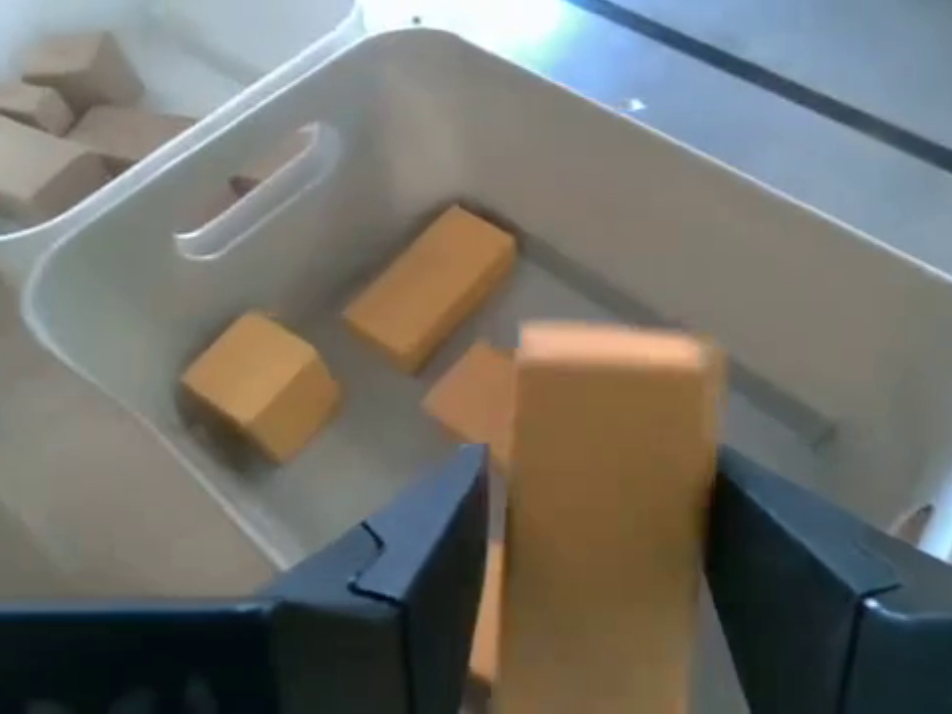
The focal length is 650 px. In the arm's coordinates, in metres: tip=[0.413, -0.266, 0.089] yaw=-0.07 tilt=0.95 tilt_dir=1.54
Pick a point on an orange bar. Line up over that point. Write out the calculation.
Orange bar: pixel (613, 494)
Going straight down, the gripper lands at: (598, 467)
Error right in the picture: about 0.002 m
Error up in the picture: about -0.011 m
Picture right, in the arm's axes = (cos(yaw), sin(yaw)) = (cos(-0.07), sin(-0.07)) = (0.998, -0.070)
Picture up, in the arm's axes = (-sin(yaw), cos(yaw)) = (0.070, 0.998)
Move = error right * picture right + error up * picture up = 0.002 * (0.998, -0.070) + (-0.011) * (0.070, 0.998) = (0.001, -0.011) m
Target = tip + move = (0.413, -0.266) + (0.001, -0.011) = (0.414, -0.277) m
Distance to move = sqrt(0.001^2 + (-0.011)^2) = 0.011 m
Lined up before the move (within 0.02 m)? 0.011 < 0.02, so yes
